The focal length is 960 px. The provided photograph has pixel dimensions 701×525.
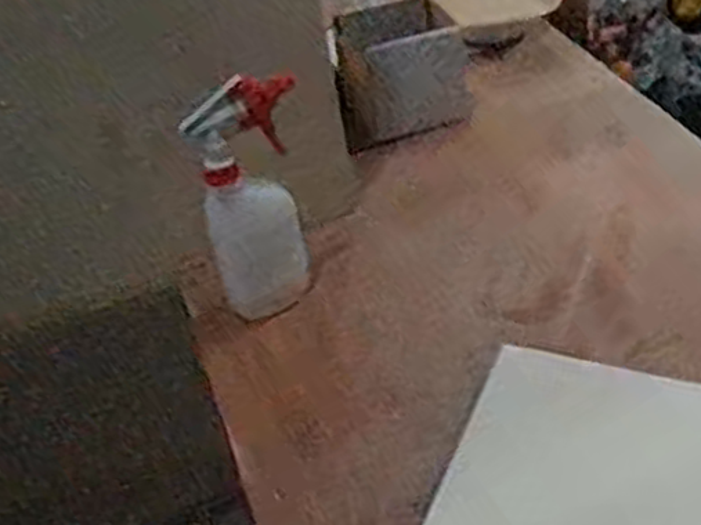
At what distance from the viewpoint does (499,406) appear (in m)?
0.761

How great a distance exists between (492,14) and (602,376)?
55.5 centimetres

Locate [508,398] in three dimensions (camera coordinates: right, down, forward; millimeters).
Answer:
(125, 108, 764)

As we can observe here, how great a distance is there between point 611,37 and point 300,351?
0.819 meters

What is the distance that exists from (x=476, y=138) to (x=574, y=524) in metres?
0.542

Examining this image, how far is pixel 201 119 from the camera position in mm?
780

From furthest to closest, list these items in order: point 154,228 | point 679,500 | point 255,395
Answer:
point 255,395, point 154,228, point 679,500

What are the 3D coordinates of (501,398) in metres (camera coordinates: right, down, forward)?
(0.120, 0.109, 0.766)

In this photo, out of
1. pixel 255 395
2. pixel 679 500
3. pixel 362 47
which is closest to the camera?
pixel 679 500

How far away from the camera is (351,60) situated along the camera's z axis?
113.7 cm

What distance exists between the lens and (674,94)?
132.1 centimetres

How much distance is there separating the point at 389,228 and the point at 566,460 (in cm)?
42.8

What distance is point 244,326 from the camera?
0.903 m

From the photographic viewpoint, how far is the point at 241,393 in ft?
2.973

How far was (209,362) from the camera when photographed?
893mm

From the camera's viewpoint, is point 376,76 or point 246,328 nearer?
point 246,328

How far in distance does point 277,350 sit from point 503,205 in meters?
0.374

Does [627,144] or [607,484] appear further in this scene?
[627,144]

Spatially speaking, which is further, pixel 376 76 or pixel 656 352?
pixel 376 76

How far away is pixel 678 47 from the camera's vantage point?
1.299 metres

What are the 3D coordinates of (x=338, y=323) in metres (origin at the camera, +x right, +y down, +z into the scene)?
(-0.012, 0.058, 0.912)

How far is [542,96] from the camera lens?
119.7cm

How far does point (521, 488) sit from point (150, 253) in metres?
0.373
